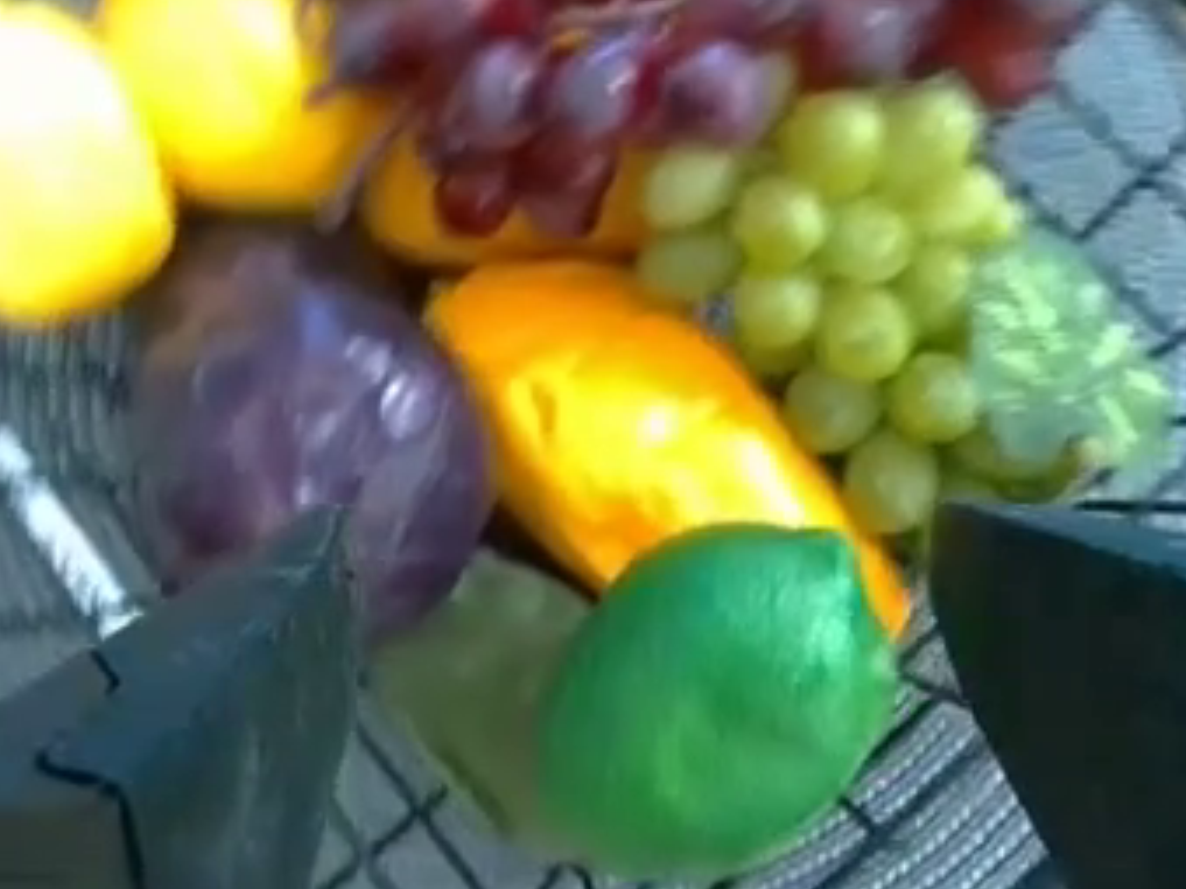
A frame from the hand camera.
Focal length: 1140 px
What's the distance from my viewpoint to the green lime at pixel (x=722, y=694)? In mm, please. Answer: 170 millimetres
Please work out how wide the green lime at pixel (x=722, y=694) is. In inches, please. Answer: 2.1 inches
